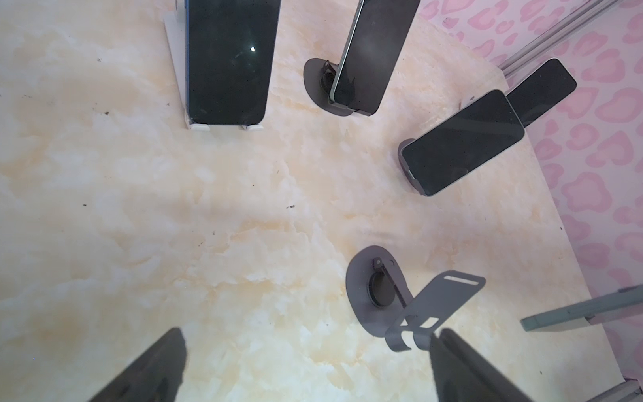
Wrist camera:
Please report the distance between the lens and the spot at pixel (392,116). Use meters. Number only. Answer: 0.413
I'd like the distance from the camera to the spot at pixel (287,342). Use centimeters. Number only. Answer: 22.3
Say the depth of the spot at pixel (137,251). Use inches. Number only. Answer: 7.3
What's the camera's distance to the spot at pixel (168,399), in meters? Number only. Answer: 0.081
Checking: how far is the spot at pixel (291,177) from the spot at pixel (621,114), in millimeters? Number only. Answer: 783
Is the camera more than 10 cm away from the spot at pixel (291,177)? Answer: yes
